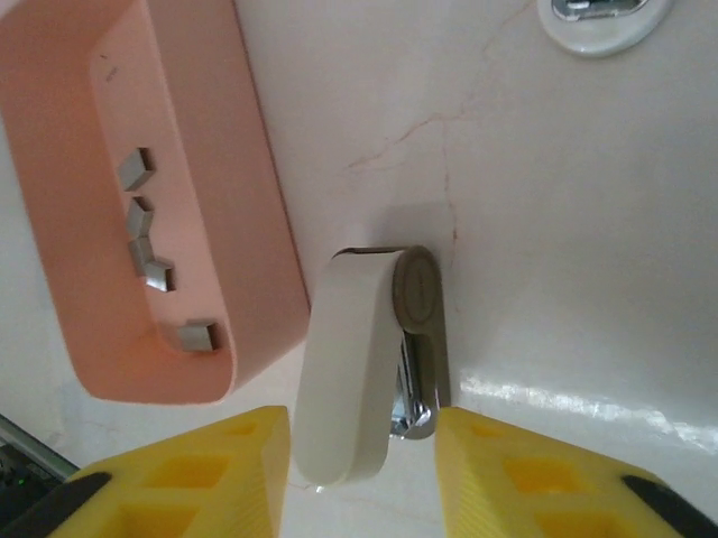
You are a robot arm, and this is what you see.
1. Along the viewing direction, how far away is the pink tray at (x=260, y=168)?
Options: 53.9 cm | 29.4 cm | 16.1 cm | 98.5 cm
16.1 cm
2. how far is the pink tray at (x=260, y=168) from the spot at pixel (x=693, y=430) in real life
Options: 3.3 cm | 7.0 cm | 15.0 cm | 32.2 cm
15.0 cm
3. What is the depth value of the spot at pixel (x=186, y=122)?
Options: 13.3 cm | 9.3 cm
13.3 cm
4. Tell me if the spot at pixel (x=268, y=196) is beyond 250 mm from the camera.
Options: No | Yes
No
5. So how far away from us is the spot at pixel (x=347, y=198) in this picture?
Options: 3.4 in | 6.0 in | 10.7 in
6.0 in
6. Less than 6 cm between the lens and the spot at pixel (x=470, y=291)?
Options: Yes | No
No
